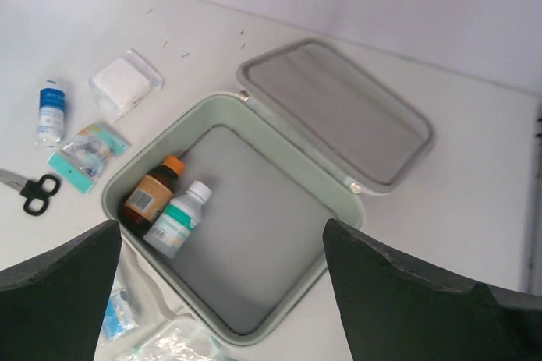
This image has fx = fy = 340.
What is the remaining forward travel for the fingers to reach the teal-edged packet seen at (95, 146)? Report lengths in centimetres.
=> Around 27.0 centimetres forward.
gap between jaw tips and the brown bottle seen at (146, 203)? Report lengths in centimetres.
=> 28.5 centimetres in a straight line.
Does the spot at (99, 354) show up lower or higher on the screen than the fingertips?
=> In the picture, the spot at (99, 354) appears lower than the fingertips.
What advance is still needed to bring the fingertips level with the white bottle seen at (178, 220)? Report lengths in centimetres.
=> That'd be 14.5 centimetres.
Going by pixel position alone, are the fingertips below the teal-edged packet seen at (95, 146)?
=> Yes.
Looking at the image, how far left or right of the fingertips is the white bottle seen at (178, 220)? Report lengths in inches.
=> Best guess: 2.2 inches left.
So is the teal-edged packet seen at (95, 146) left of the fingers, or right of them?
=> Confirmed: left.
